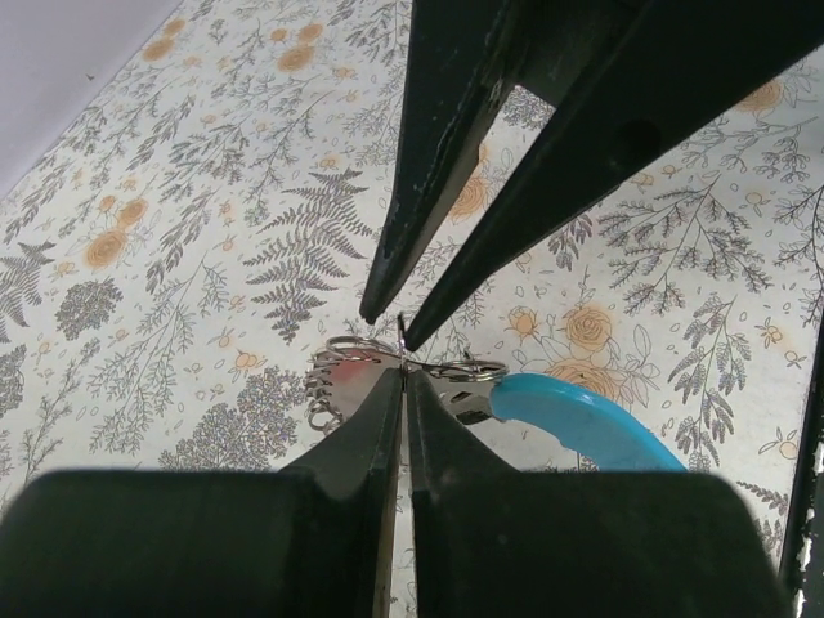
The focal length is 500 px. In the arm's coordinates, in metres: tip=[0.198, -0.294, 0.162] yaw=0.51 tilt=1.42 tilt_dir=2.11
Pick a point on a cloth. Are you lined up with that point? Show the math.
Cloth: at (189, 237)
Spot straight below the gripper: (469, 485)
Offset right in the image ≈ -0.222 m
Offset up in the image ≈ 0.211 m
Image right, in the arm's axes = (cos(yaw), sin(yaw)) = (cos(0.51), sin(0.51)) = (0.873, 0.488)
Image up, in the arm's axes = (-sin(yaw), cos(yaw)) = (-0.488, 0.873)
Move = offset right * image right + offset up * image up = -0.222 * (0.873, 0.488) + 0.211 * (-0.488, 0.873) = (-0.297, 0.076) m
New position = tip + move = (0.198, -0.294) + (-0.297, 0.076) = (-0.099, -0.218) m
Distance to move = sqrt((-0.297)^2 + 0.076^2) = 0.307 m
Lined up (within 0.02 m)? 0.307 >= 0.02, so no
